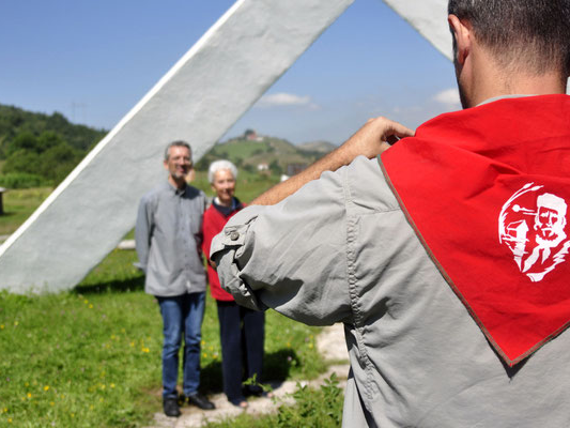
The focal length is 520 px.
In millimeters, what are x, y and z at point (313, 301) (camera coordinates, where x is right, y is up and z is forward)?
(58, -175, 1042)

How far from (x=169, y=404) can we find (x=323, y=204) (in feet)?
12.0

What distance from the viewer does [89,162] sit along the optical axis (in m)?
6.58

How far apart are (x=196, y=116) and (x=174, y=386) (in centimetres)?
372

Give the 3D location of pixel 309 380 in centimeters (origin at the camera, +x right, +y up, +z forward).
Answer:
(22, -152, 472)

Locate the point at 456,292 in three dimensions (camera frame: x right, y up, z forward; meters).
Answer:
(0.31, -0.14, 0.94)

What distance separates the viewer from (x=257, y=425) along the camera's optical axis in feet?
12.6

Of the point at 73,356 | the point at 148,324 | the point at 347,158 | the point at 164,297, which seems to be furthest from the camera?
the point at 148,324

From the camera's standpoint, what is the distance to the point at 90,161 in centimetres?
658

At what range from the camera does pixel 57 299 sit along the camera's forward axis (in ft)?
22.2

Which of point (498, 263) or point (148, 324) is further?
point (148, 324)

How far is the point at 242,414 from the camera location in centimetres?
408

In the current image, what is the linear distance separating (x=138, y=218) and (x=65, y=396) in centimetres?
157

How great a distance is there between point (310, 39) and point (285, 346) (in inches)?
151

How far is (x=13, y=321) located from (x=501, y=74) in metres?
6.21

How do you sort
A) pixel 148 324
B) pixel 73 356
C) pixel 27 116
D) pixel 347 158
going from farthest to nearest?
1. pixel 27 116
2. pixel 148 324
3. pixel 73 356
4. pixel 347 158

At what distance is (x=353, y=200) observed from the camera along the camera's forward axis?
3.29ft

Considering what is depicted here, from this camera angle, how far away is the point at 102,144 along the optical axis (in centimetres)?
659

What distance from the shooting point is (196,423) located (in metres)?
4.03

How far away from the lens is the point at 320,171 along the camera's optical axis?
1238mm

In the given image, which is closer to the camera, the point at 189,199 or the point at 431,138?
the point at 431,138

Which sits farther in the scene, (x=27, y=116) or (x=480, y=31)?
(x=27, y=116)

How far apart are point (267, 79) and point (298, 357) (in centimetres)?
356
